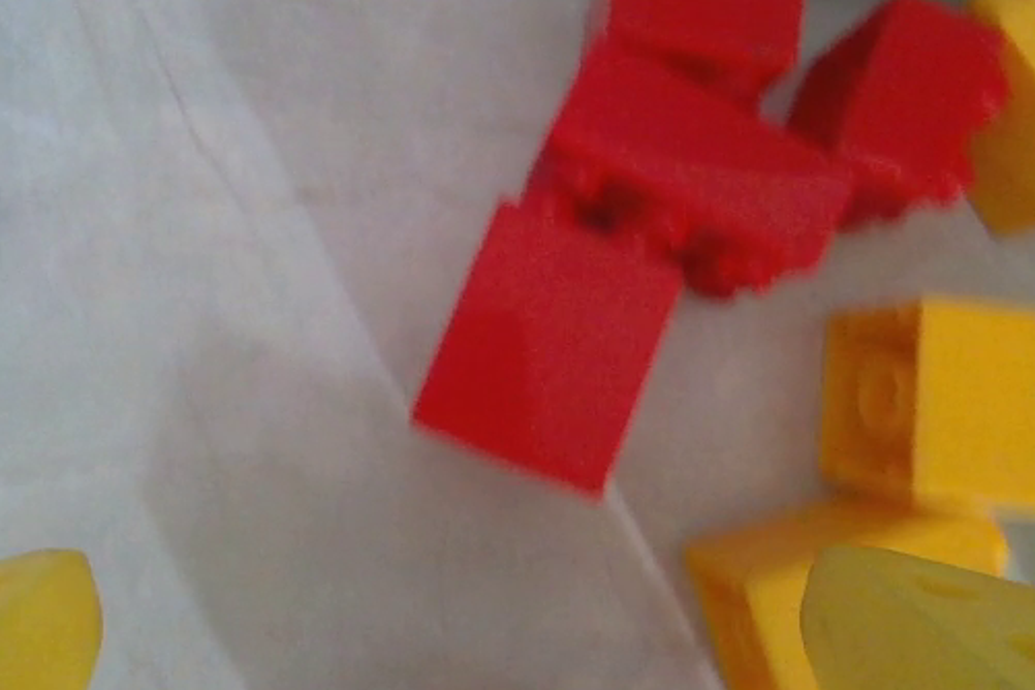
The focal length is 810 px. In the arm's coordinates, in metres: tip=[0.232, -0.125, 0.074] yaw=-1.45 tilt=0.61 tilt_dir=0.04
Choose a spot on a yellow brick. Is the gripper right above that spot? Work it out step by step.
Yellow brick: pixel (750, 571)
Where the gripper would land: (429, 523)
Error right in the picture ≈ 0.052 m
Error up in the picture ≈ -0.006 m
Picture right, in the arm's axes = (cos(yaw), sin(yaw)) = (cos(-1.45), sin(-1.45)) = (0.121, -0.993)
Picture up, in the arm's axes = (-sin(yaw), cos(yaw)) = (0.993, 0.121)
Move = error right × picture right + error up × picture up = 0.052 × (0.121, -0.993) + (-0.006) × (0.993, 0.121) = (0.000, -0.052) m
Target = tip + move = (0.232, -0.125) + (0.000, -0.052) = (0.232, -0.177) m
Length of the move = √(0.000² + (-0.052)²) = 0.052 m
Lined up (within 0.02 m)? 0.052 ≥ 0.02, so no
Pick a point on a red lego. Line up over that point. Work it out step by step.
Red lego: pixel (548, 346)
Where the gripper would land: (429, 523)
Error right in the picture ≈ 0.018 m
Error up in the picture ≈ 0.030 m
Picture right, in the arm's axes = (cos(yaw), sin(yaw)) = (cos(-1.45), sin(-1.45)) = (0.121, -0.993)
Picture up, in the arm's axes = (-sin(yaw), cos(yaw)) = (0.993, 0.121)
Move = error right × picture right + error up × picture up = 0.018 × (0.121, -0.993) + 0.030 × (0.993, 0.121) = (0.032, -0.014) m
Target = tip + move = (0.232, -0.125) + (0.032, -0.014) = (0.264, -0.139) m
Length of the move = √(0.032² + (-0.014)²) = 0.035 m
Lined up before the move (within 0.02 m)? 0.035 ≥ 0.02, so no
